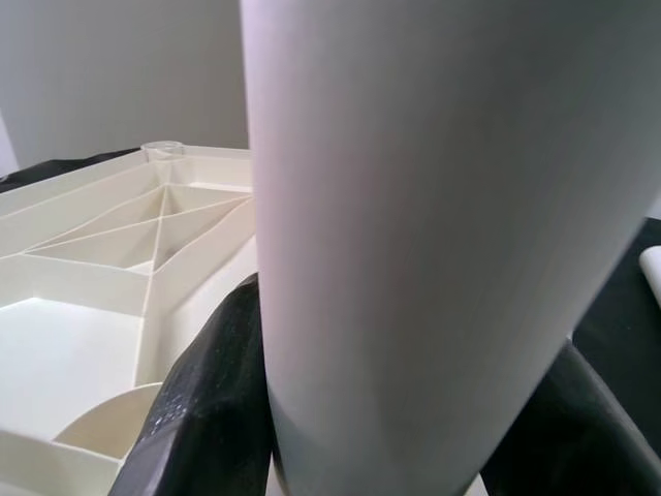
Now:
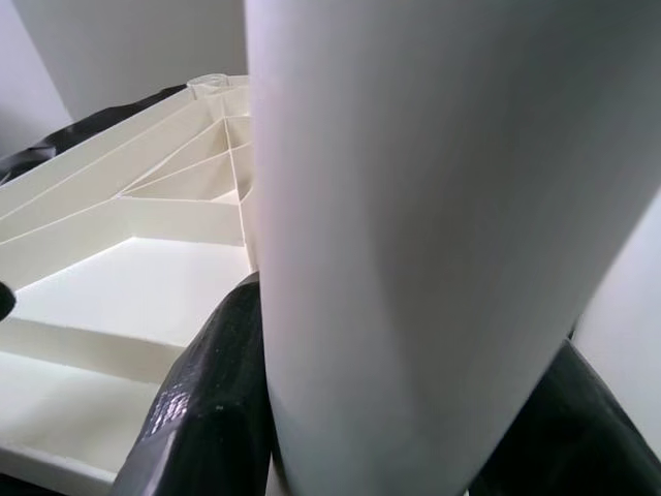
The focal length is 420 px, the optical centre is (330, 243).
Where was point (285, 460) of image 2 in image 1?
on the gripper
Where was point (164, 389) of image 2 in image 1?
on the gripper
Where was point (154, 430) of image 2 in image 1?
on the gripper
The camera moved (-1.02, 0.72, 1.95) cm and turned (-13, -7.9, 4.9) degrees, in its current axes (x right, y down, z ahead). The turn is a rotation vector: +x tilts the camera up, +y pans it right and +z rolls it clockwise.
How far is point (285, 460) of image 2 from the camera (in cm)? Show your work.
In image 1: it moves with the camera, so can't triangulate
Depth by eye ≈ 6.3 cm
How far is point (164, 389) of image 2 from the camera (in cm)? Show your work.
In image 1: it moves with the camera, so can't triangulate
Depth by eye ≈ 6.0 cm
